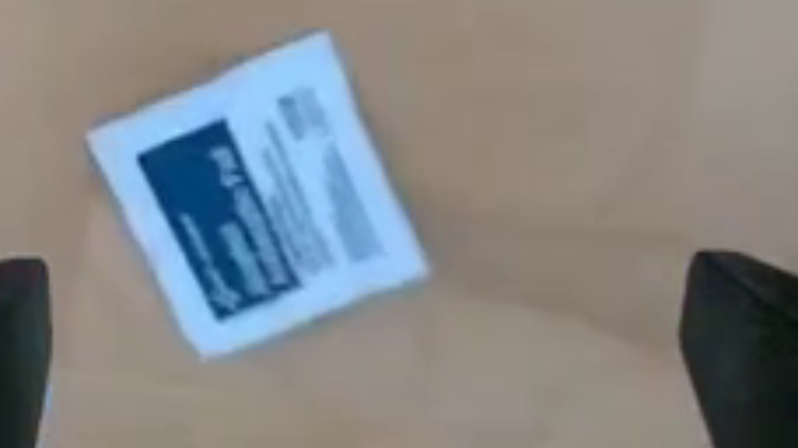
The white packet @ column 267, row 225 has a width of 4.7 centimeters.
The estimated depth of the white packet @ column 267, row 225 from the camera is 21.8 centimeters.
